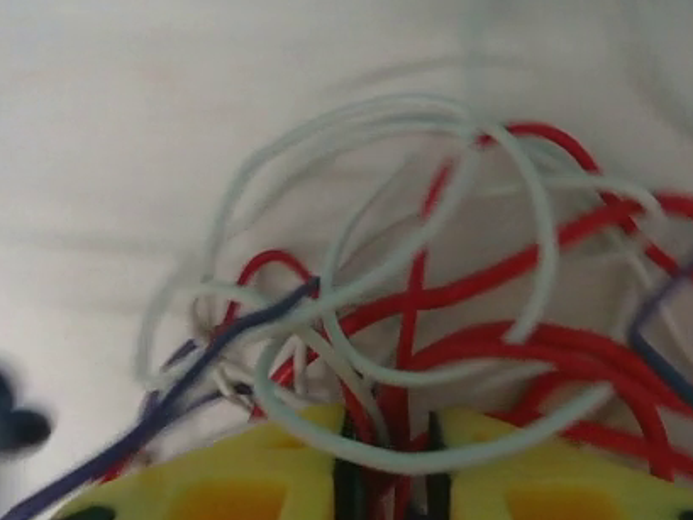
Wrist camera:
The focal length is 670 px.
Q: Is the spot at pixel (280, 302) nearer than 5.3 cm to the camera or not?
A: No
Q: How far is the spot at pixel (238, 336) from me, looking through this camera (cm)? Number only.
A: 10.7
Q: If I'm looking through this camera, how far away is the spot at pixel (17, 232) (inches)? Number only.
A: 4.8
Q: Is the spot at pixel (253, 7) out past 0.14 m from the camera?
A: No
